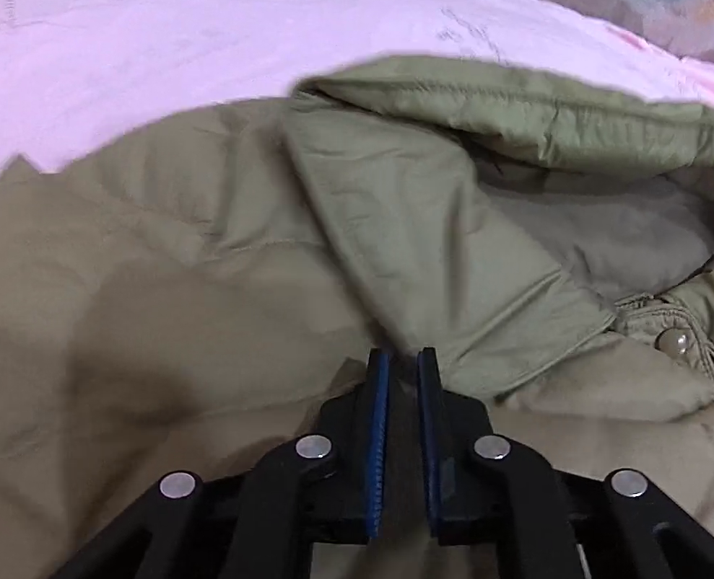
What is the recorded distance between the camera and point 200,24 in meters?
0.21

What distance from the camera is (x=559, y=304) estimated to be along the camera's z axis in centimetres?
13.2

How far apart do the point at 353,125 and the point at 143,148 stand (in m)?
0.09

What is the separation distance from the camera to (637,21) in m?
0.28

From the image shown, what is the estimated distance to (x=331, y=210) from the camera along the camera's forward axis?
137mm

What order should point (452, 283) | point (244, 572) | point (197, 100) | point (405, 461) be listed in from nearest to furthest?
1. point (244, 572)
2. point (405, 461)
3. point (452, 283)
4. point (197, 100)

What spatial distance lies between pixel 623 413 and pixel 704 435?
31mm

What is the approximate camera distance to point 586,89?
5.12 inches

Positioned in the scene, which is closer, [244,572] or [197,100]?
[244,572]

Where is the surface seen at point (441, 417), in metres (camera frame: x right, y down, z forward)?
(0.018, 0.028, 0.091)

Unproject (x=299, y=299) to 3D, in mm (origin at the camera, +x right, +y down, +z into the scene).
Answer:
(-18, 3, 143)

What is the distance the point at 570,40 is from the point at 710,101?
0.16 m

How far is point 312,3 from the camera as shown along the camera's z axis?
0.726ft

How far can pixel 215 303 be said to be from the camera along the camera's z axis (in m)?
0.13

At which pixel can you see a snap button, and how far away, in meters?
(672,342), 0.146 meters

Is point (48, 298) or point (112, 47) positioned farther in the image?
point (112, 47)

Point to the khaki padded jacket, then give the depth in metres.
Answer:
(228, 297), 0.138 metres

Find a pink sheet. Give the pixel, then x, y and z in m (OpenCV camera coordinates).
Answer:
(76,52), at (-0.162, -0.126, 0.187)

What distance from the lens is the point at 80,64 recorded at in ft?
0.61

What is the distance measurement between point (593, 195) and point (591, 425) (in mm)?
107
